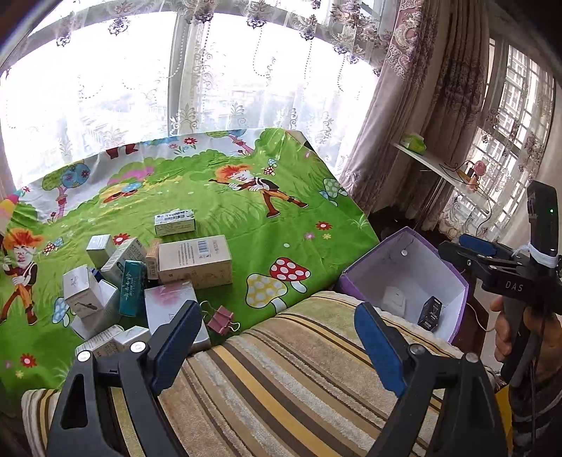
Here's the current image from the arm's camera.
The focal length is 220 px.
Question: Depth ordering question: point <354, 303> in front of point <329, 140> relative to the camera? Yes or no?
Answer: yes

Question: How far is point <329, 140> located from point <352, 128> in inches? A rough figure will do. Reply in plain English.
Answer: roughly 8 inches

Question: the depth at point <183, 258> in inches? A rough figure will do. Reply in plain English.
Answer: Depth: 10 inches.

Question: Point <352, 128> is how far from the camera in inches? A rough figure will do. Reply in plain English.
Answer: The depth is 41 inches.

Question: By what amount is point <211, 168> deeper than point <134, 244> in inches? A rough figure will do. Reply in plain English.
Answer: 12 inches behind.

